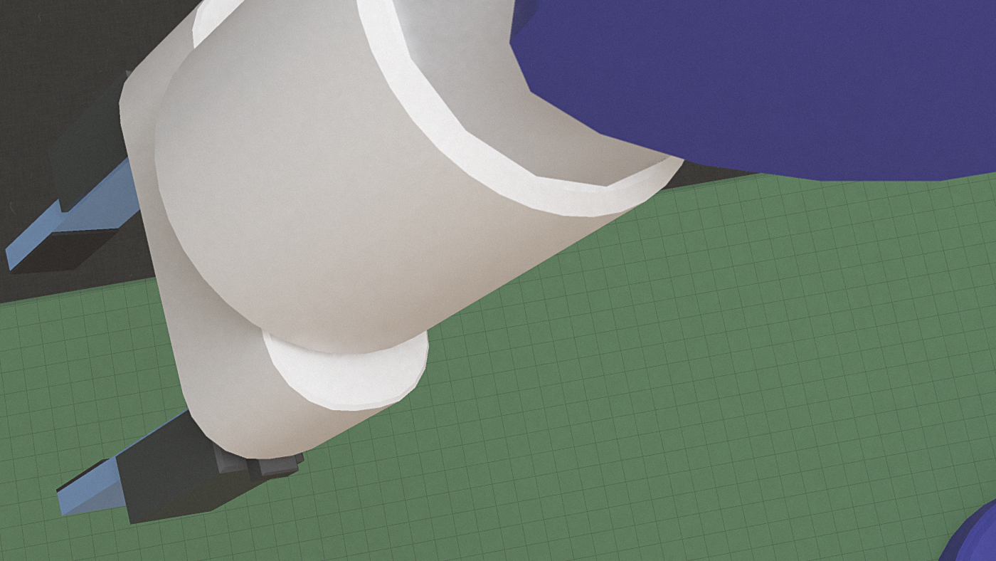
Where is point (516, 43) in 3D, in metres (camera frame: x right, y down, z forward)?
(0.002, -0.031, 0.248)

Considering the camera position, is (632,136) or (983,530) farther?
(983,530)

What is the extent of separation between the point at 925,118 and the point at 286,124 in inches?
4.28

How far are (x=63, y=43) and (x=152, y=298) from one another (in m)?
0.986

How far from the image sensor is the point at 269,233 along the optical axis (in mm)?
328

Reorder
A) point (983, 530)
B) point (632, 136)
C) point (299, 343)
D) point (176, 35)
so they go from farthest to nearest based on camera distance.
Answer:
point (983, 530) → point (176, 35) → point (299, 343) → point (632, 136)

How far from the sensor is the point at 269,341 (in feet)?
1.163

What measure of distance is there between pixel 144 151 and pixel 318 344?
6.4cm

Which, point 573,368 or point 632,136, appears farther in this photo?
point 573,368

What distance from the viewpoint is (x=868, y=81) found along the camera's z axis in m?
0.245

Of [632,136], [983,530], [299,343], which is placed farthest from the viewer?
[983,530]

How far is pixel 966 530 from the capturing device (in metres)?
0.720

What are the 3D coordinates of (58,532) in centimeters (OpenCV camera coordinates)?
(-16.8, 9.6, 72.8)

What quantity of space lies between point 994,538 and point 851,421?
0.074 m

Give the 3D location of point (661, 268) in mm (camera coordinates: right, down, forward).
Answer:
(66, -5, 762)

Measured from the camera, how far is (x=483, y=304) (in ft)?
2.479

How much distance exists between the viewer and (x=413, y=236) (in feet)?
1.026

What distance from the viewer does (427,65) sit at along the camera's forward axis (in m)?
0.290

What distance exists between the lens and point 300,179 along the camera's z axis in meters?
0.316

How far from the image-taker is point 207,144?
1.093 feet

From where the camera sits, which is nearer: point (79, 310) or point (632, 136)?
point (632, 136)

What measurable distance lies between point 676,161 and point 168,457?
144mm

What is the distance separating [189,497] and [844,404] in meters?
0.400
